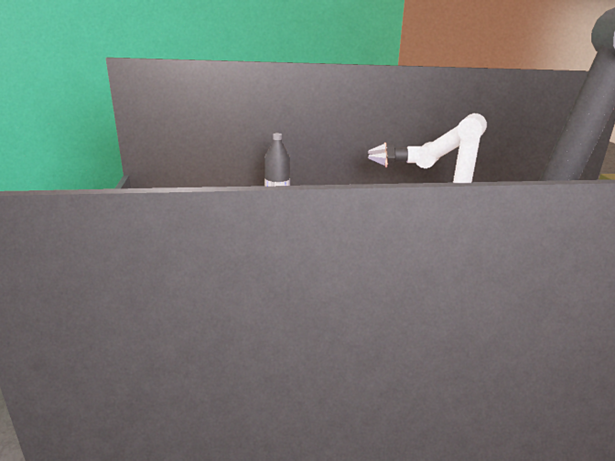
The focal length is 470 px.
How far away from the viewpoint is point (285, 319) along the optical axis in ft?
2.891

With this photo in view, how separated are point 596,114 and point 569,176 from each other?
0.134 m

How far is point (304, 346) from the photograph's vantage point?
91.5 centimetres

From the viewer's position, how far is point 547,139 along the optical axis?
6.347 ft

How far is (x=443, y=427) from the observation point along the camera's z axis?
1074 mm

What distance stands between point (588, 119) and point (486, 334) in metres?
0.491

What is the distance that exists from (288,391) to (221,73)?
3.793 ft

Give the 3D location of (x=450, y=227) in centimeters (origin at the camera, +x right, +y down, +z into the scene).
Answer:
(26.2, -0.6, 84.2)

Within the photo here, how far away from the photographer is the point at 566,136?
0.973 metres

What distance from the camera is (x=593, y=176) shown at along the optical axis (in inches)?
80.46

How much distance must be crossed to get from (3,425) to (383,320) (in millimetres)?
1616

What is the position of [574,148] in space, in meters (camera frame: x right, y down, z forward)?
(0.565, -0.173, 0.964)

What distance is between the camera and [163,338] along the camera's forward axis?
2.833 feet

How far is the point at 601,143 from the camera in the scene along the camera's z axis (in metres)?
1.976

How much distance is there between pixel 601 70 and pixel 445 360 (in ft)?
2.190

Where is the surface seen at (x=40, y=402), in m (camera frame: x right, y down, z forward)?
(-0.490, 0.318, 0.888)

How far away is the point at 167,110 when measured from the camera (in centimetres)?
169.2
